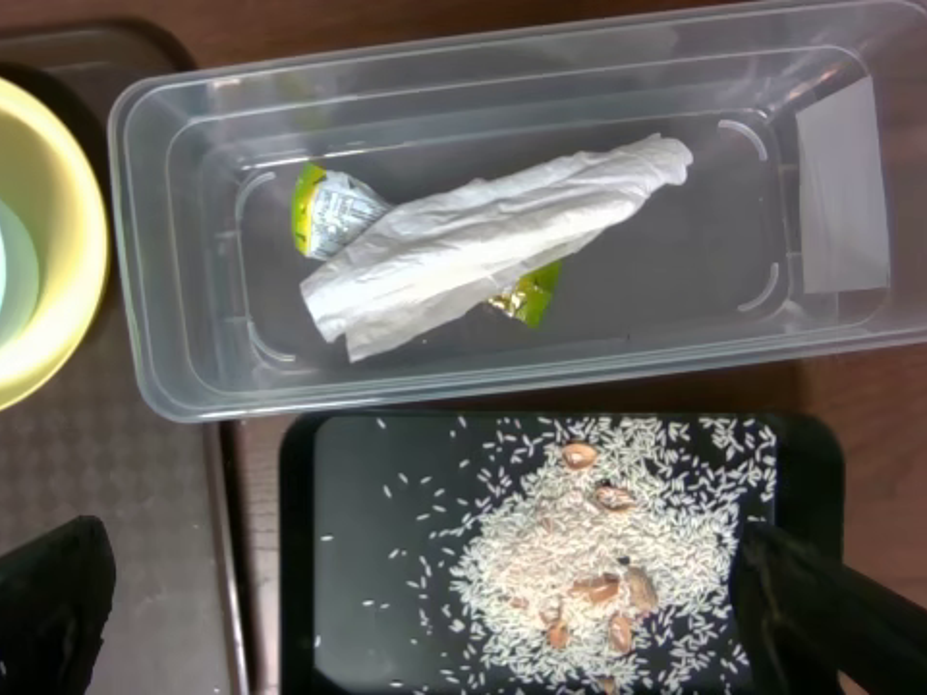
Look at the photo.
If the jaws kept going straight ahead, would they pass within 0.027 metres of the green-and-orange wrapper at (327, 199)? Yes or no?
no
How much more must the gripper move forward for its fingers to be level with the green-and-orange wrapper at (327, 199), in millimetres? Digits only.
240
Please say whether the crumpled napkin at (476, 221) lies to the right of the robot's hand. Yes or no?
yes
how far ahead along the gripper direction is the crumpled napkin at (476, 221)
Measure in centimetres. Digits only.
22.4
